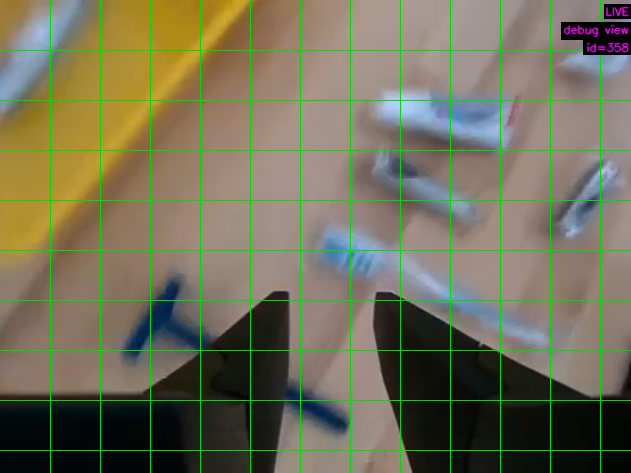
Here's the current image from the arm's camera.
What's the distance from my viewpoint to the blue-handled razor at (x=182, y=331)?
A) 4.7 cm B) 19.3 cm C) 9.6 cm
B)
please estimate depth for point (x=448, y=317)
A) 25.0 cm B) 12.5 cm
A)
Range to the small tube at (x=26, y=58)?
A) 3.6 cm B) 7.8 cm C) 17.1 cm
C)
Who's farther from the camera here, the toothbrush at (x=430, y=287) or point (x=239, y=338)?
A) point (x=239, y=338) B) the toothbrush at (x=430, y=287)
B)
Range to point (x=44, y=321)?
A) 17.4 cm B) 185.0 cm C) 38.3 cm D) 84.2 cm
A)
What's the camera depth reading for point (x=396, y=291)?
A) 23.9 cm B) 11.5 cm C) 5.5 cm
A)
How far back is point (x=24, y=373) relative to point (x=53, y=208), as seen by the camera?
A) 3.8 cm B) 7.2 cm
A)
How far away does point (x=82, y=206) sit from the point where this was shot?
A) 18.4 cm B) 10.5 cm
A)
